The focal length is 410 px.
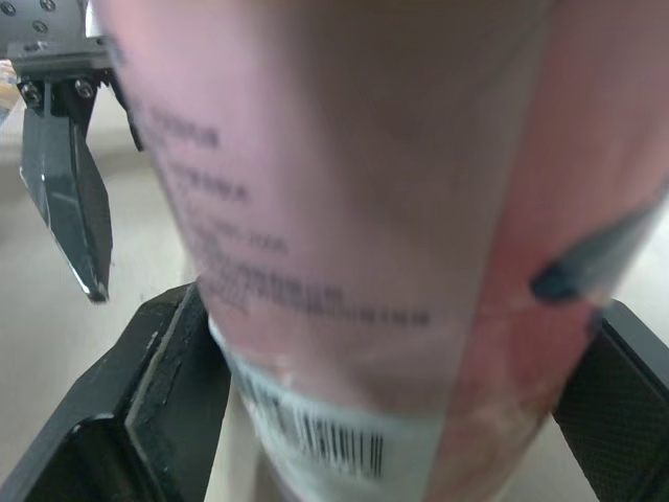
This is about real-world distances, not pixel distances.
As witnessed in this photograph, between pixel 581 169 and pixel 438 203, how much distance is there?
0.02m

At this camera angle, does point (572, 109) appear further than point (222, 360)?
No

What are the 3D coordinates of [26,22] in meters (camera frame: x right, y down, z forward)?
(-0.107, -0.080, 0.141)

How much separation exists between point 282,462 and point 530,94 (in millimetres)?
65

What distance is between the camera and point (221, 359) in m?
0.07

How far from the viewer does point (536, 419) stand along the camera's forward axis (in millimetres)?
67

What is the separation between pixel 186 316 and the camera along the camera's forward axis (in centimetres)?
6.8

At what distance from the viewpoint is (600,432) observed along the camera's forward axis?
0.219ft

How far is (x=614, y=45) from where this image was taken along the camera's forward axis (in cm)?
4.5

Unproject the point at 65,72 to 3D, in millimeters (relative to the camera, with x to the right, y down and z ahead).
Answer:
(-90, -60, 136)

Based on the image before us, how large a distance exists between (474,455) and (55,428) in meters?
0.06

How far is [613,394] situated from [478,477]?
0.03m

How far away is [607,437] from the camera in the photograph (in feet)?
0.21

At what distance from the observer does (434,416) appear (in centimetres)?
5.4

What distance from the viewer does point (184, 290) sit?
75 mm

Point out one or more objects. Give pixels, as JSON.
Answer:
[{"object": "tube", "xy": [397, 241]}]

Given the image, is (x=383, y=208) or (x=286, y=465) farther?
(x=286, y=465)
